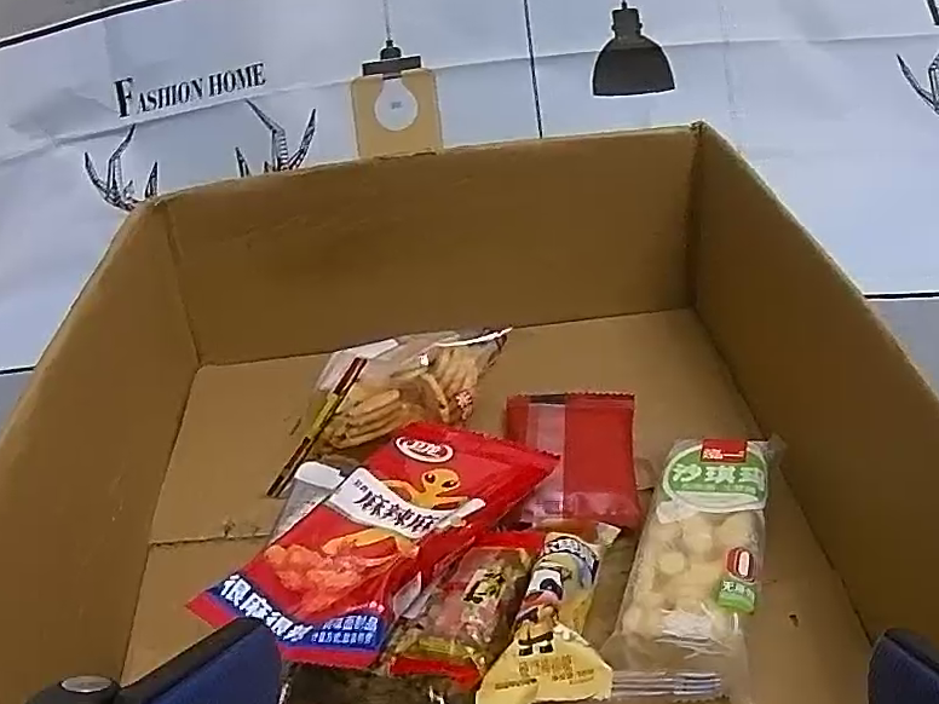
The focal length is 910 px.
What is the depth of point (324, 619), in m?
0.254
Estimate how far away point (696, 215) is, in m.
0.439
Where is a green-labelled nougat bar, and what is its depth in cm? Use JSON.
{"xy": [698, 561], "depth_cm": 29.2}
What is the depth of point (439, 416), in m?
0.356
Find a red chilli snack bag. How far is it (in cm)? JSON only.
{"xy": [391, 525], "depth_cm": 29.8}
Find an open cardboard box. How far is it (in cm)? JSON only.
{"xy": [898, 381], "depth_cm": 25.6}
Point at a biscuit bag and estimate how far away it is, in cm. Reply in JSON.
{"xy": [404, 387], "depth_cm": 35.5}
